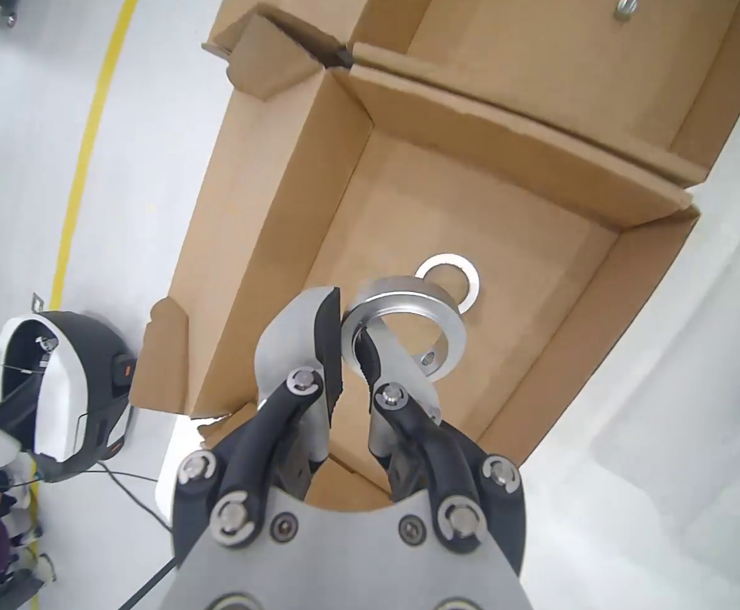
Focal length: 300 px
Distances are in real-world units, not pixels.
Next, the distance between pixel [120, 247] and pixel [167, 354]. No need to be exact. Write numbers in words.
one thousand three hundred forty-one millimetres
Distance of pixel [237, 72] from the lens? No need to be exact. Write numbers in words.
three hundred ten millimetres
which is deeper pixel [120, 247] or pixel [502, 276]
pixel [120, 247]
When you look at this photo, can you tell me which of the two, pixel [111, 313] or pixel [233, 152], is positioned farther away from the camera that took it?
pixel [111, 313]
How far does the camera sit from pixel [628, 429]? No need to be exact. Write numbers in words.
two hundred twenty-three millimetres
Determine the distance from pixel [233, 152] to pixel [628, 429]. No need to be exact. Write numbers in words.
four hundred eighty-four millimetres
